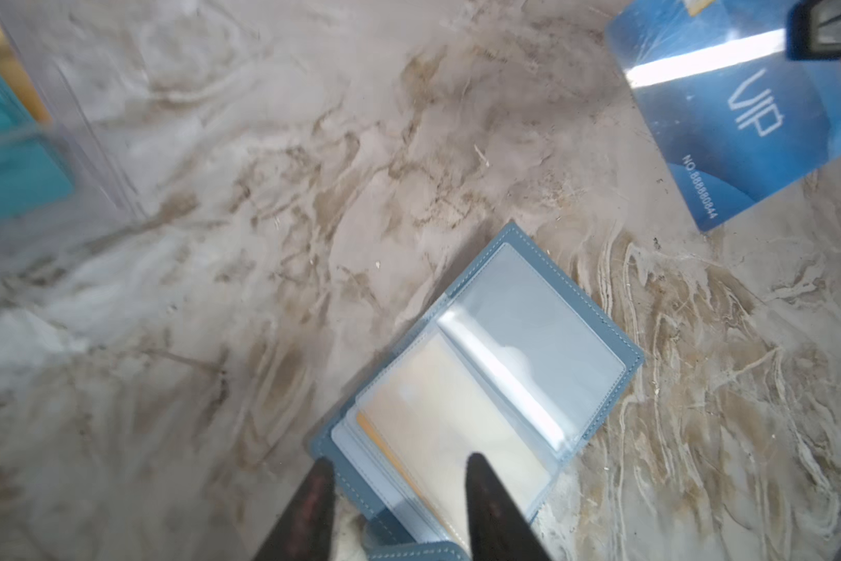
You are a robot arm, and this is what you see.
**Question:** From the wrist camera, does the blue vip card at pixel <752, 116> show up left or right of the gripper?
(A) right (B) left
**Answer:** (A) right

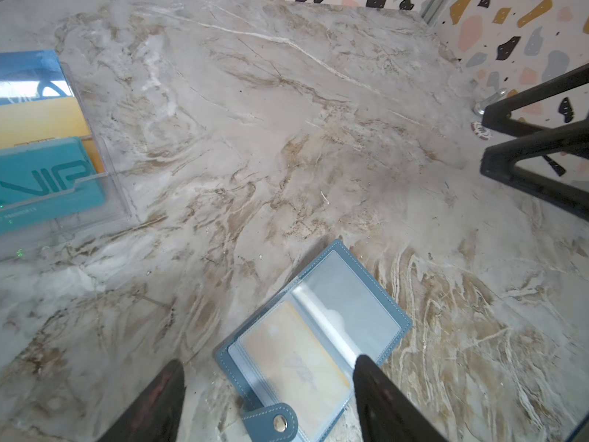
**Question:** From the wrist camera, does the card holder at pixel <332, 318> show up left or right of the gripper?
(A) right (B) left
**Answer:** (A) right

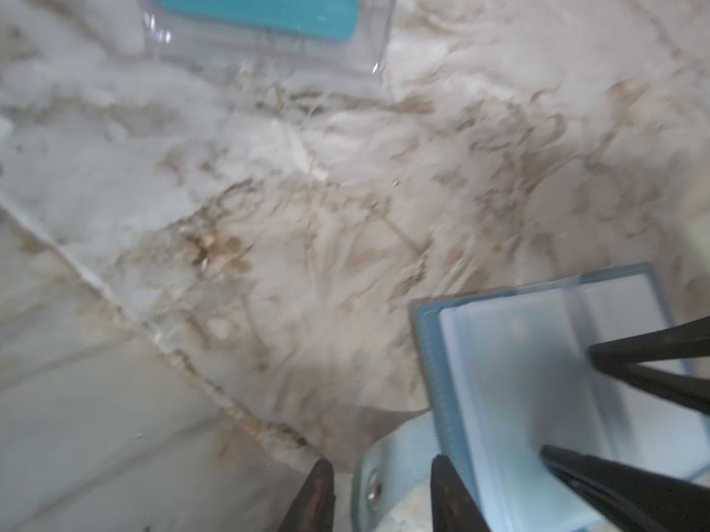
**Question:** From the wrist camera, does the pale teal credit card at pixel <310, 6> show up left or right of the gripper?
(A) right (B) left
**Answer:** (B) left

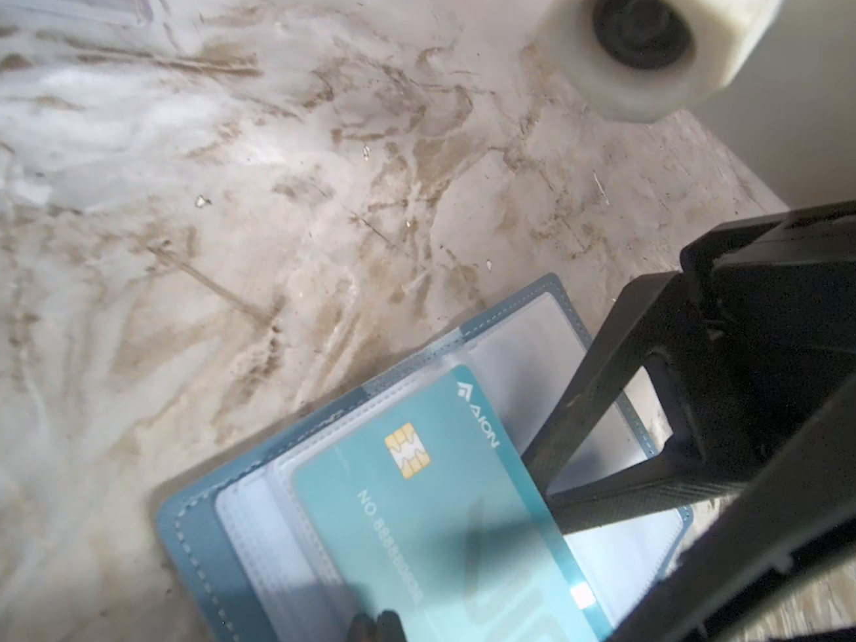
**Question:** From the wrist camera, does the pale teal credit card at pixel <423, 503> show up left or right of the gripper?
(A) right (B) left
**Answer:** (A) right

